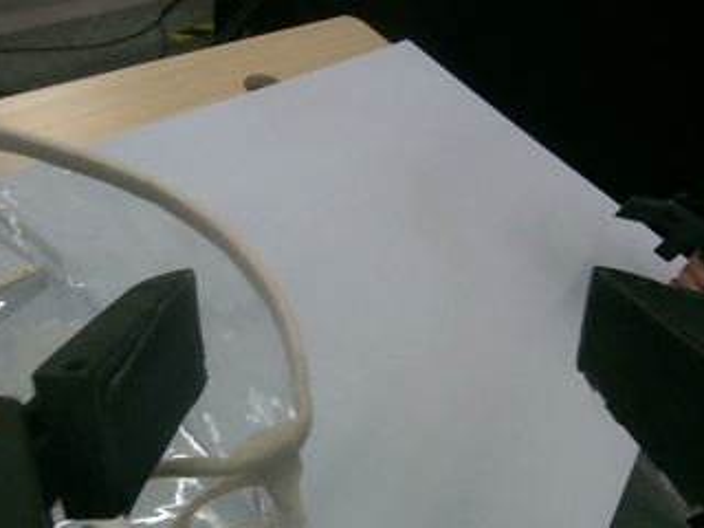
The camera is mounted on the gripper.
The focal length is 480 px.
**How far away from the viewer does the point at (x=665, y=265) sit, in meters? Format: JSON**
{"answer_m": 0.568}

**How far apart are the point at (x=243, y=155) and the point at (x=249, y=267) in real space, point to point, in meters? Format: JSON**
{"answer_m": 0.342}

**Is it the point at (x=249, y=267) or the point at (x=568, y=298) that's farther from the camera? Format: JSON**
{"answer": "point at (x=568, y=298)"}

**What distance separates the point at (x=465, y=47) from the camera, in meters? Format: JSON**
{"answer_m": 0.882}

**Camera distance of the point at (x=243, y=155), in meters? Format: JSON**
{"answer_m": 0.445}

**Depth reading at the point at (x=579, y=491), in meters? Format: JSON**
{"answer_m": 0.366}

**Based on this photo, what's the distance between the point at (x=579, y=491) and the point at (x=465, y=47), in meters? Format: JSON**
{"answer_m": 0.773}

